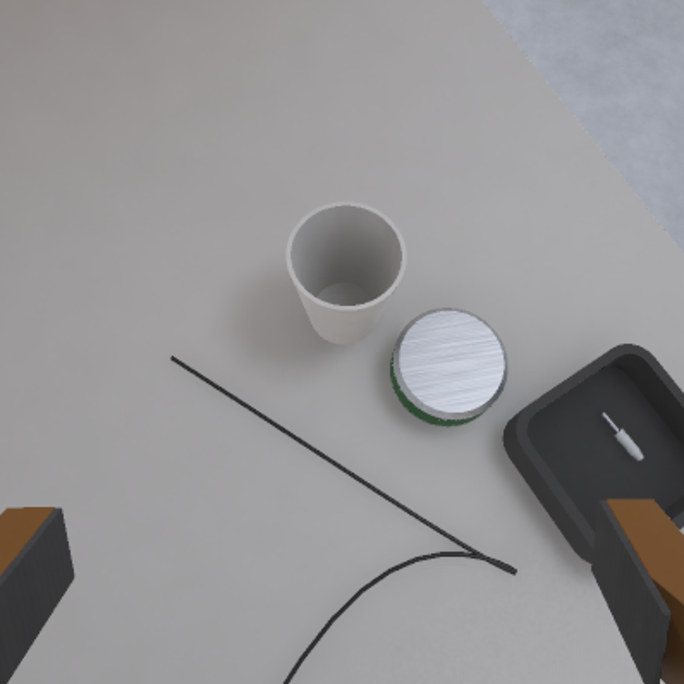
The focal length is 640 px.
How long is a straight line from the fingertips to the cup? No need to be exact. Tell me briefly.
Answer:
Estimated at 15 in.
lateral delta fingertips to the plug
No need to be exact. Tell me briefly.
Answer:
Around 8 in right.
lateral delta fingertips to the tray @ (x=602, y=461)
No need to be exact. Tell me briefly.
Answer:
For the tray: 7 in right.
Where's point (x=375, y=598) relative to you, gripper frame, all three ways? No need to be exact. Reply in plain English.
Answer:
0 in right, 9 in down and 10 in forward in the hand's frame.
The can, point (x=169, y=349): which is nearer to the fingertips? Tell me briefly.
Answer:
The closer one is the can.
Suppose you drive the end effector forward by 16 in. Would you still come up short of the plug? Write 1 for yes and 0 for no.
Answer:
0
